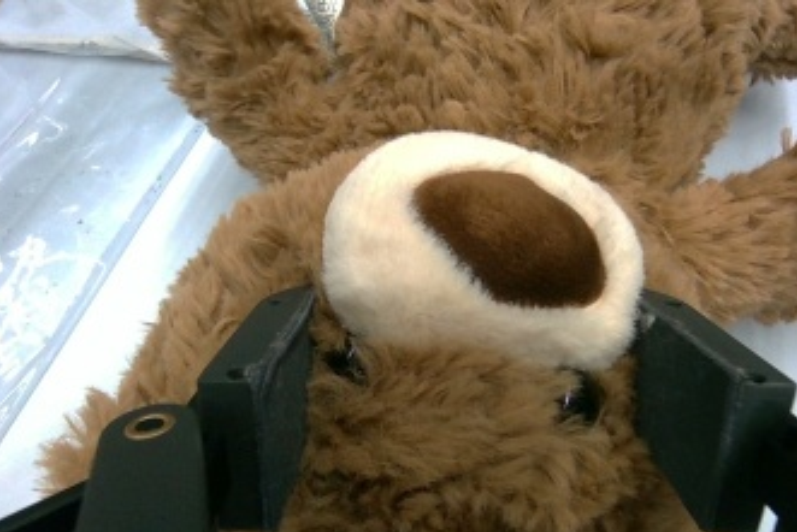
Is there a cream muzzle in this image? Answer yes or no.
Yes
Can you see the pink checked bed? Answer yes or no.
No
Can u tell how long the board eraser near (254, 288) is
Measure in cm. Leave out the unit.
Not in view
